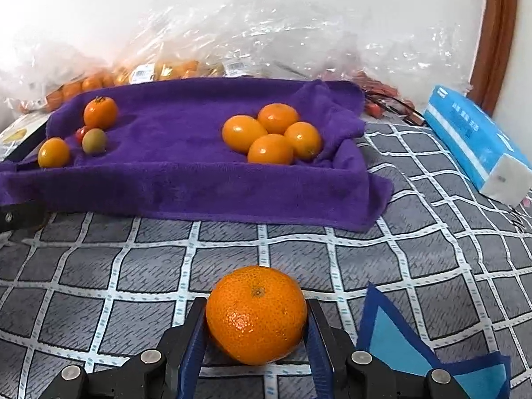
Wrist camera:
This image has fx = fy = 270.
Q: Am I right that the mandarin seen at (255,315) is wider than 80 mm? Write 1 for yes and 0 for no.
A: 0
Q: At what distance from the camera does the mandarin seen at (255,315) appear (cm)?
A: 9.6 cm from the camera.
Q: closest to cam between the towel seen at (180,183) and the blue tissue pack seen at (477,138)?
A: Going with the towel.
